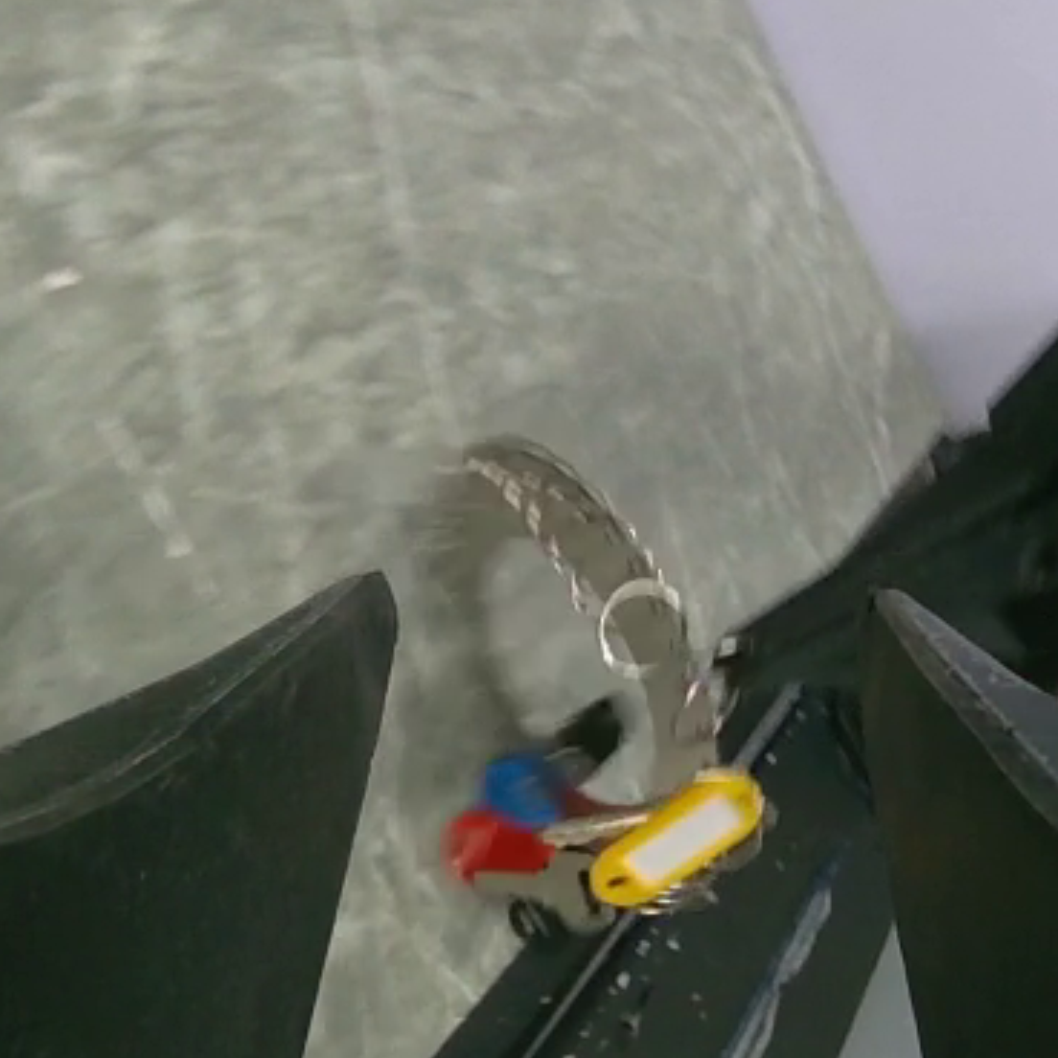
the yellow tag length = 5 cm.
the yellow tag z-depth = 28 cm.
